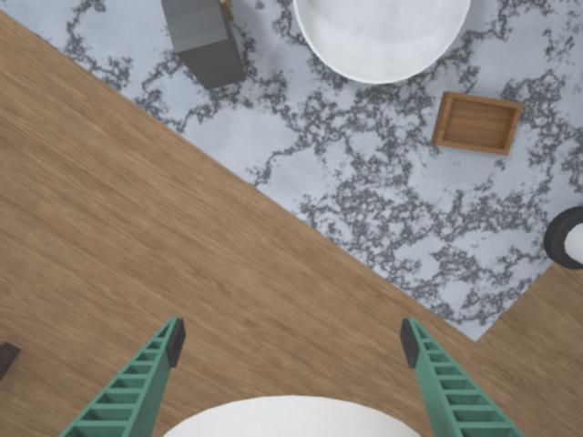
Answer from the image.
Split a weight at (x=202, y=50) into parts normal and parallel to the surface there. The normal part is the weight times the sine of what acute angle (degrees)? 16°
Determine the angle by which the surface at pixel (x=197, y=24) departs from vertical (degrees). 75°
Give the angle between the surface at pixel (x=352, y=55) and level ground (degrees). 36°
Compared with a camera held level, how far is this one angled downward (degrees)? 73°
